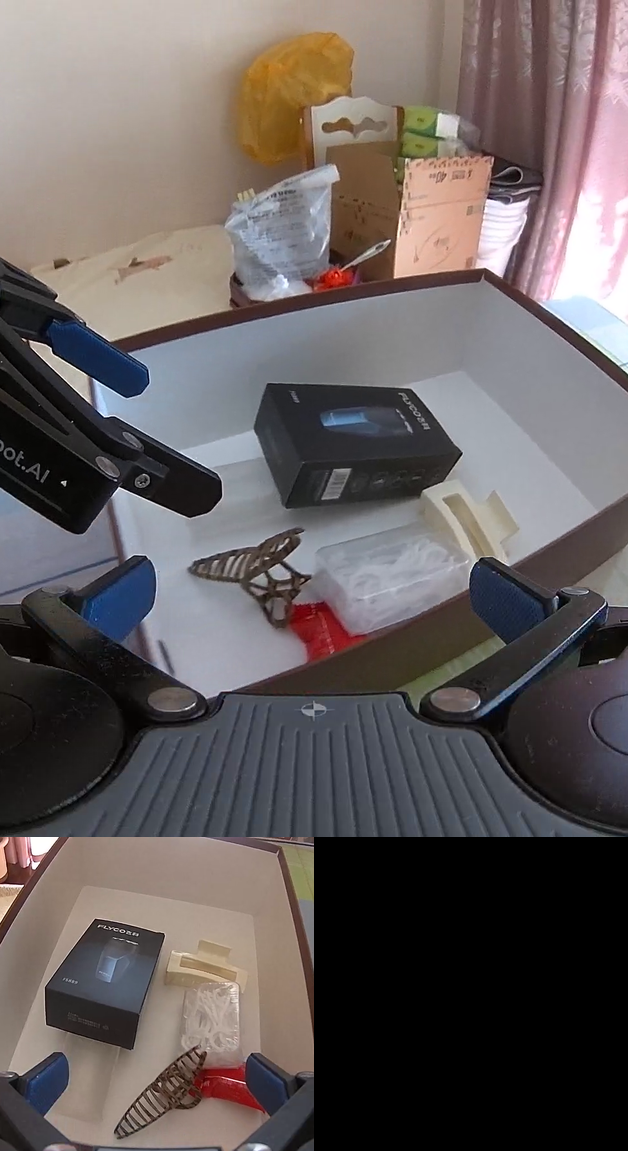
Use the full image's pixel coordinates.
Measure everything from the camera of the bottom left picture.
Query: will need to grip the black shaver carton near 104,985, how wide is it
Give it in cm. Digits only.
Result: 7.8
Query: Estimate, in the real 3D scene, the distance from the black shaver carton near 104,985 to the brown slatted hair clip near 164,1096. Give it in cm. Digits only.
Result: 10.2
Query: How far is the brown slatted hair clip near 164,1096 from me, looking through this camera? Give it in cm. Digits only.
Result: 25.3
